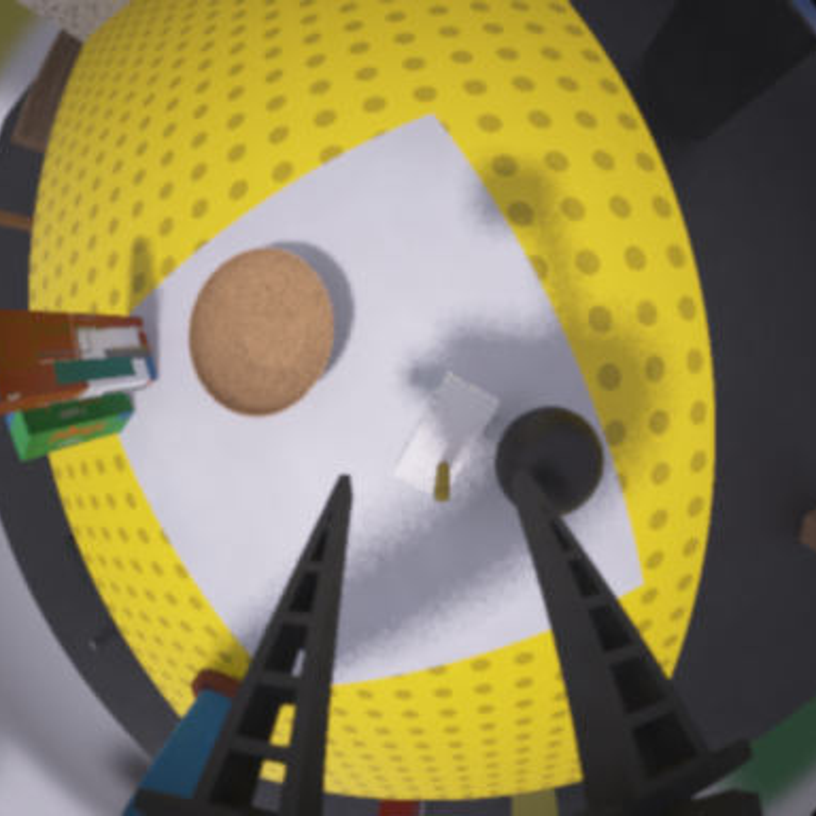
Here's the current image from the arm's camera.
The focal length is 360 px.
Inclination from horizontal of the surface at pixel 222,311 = 41 deg
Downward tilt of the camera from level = 80 deg
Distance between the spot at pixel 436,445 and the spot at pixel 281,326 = 11 centimetres
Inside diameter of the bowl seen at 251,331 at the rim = 9 centimetres
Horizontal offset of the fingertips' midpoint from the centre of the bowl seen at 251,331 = 11 centimetres
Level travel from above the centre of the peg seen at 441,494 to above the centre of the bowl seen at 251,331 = 13 centimetres
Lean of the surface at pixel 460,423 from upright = 90 deg
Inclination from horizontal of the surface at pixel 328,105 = 0 deg
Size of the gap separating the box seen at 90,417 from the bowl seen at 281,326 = 10 centimetres
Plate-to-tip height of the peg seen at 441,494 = 4 centimetres
